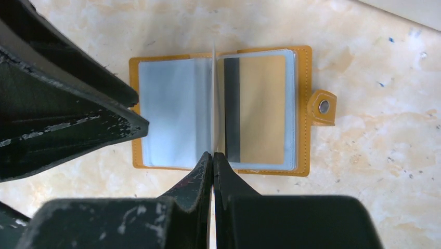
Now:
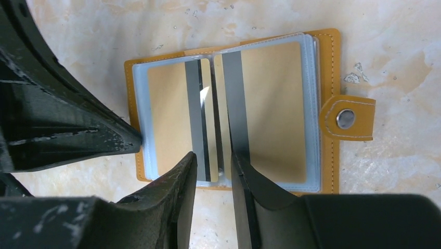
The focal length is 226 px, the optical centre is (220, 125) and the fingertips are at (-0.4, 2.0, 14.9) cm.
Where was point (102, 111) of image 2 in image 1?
[102, 92]
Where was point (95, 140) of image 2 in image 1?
[97, 128]
